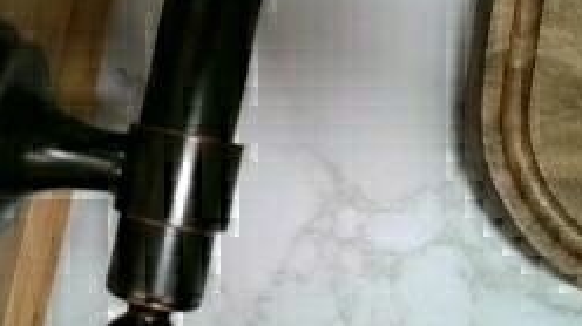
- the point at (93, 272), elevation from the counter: 0 inches
